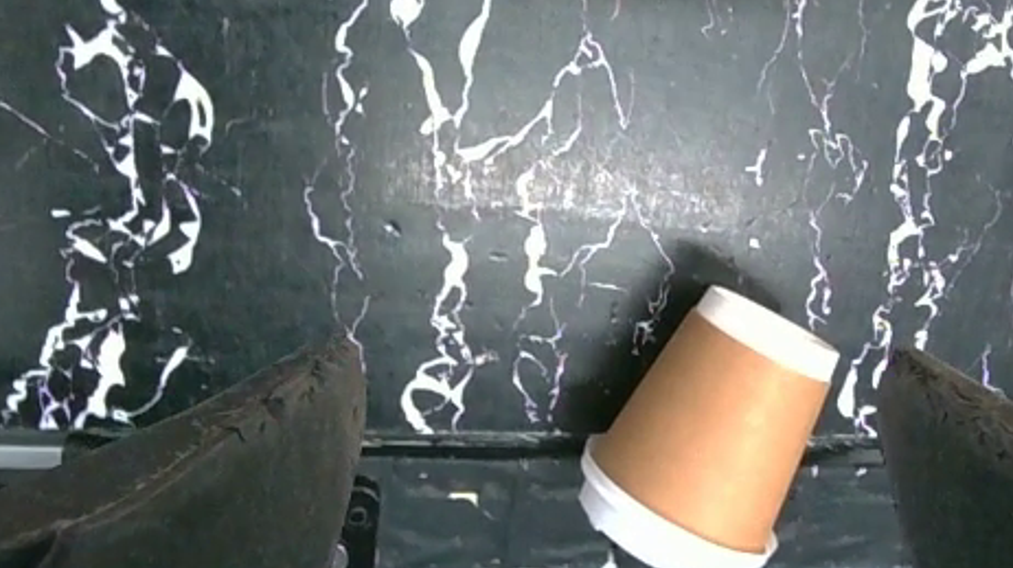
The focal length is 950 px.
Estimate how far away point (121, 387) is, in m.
0.379
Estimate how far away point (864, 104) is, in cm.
41.4
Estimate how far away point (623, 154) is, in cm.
39.6
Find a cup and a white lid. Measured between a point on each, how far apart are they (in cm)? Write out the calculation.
Cup: pixel (691, 468), depth ≈ 36.9 cm
White lid: pixel (645, 534), depth ≈ 36.8 cm
Difference across the image ≈ 3.1 cm
Depth difference = 36.9 - 36.8 = 0.1 cm
Total distance = √(difference across the image² + depth difference²) = √(3.1² + 0.1²) = 3.1 cm
